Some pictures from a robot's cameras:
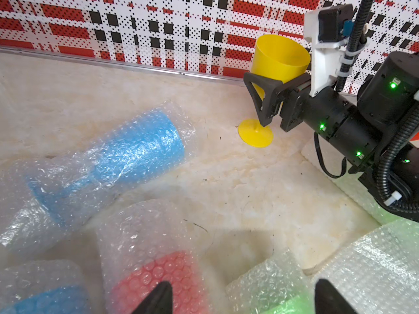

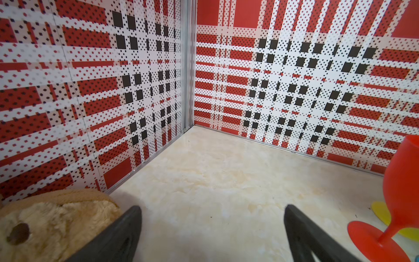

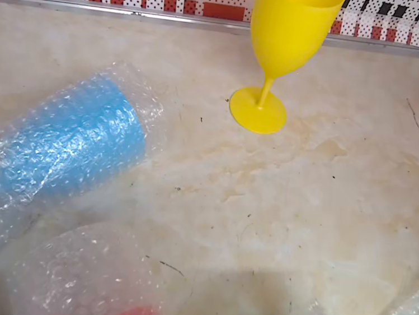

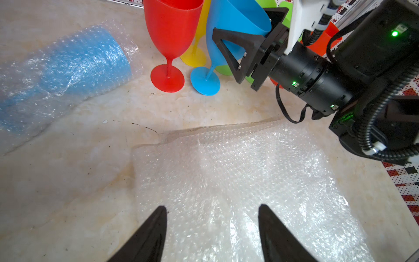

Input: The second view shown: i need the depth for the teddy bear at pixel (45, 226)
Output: 12.0 cm from the camera.
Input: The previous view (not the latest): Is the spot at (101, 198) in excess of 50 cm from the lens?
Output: No.
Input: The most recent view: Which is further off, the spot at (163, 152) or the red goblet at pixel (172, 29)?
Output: I think the spot at (163, 152).
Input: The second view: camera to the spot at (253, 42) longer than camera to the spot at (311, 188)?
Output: Yes.
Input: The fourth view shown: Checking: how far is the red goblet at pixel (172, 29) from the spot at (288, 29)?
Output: It comes to 15.8 cm.
